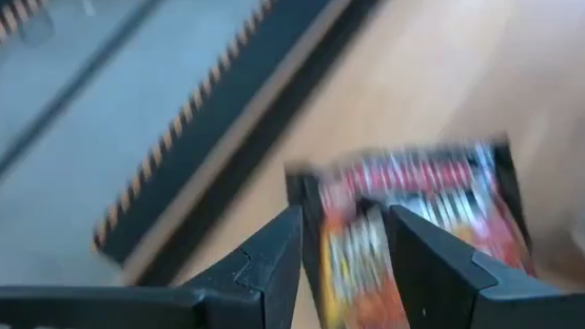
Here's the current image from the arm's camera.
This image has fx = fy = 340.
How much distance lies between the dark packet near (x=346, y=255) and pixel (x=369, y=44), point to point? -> approx 6.9 inches
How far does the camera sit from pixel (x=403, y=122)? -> Depth: 9.8 inches.
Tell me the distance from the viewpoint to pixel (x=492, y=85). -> Pixel (x=492, y=85) sits about 9.6 inches away.
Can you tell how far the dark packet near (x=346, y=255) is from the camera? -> The camera is 7.4 inches from the dark packet near (x=346, y=255).
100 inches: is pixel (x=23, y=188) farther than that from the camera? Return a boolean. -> false
